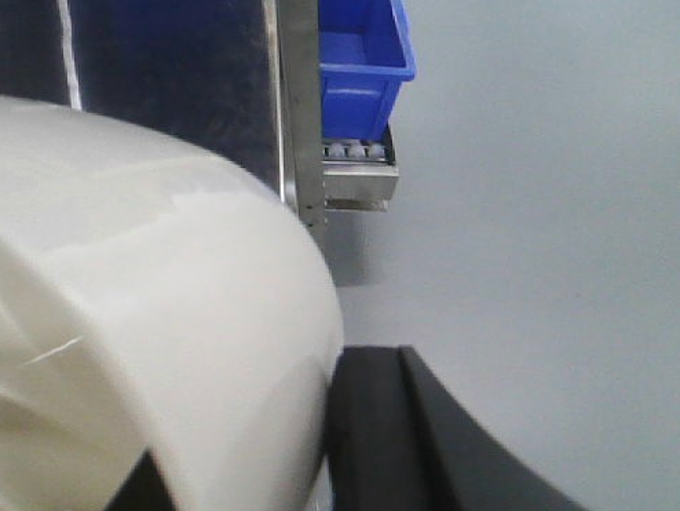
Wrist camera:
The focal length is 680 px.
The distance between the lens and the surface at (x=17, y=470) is 15.8 cm.
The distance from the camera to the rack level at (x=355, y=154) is 128.2 cm.
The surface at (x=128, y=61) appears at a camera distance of 41.2 cm.
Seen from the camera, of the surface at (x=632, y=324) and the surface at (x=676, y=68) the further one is the surface at (x=676, y=68).
